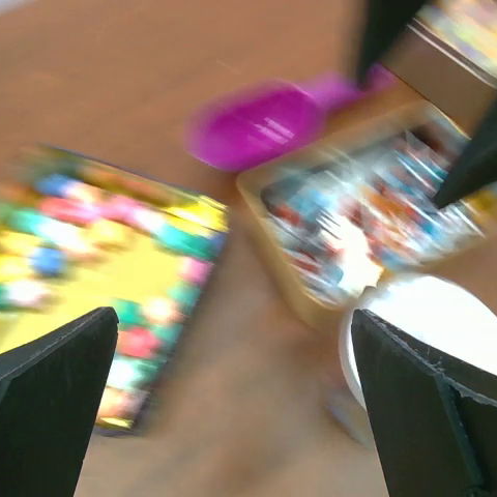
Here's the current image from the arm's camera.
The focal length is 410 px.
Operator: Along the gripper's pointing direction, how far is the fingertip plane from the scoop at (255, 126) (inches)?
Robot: 10.0
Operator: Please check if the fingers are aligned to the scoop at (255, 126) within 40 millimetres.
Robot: No
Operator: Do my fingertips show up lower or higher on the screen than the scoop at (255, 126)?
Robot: Lower
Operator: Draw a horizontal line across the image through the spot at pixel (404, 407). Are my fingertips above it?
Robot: Yes
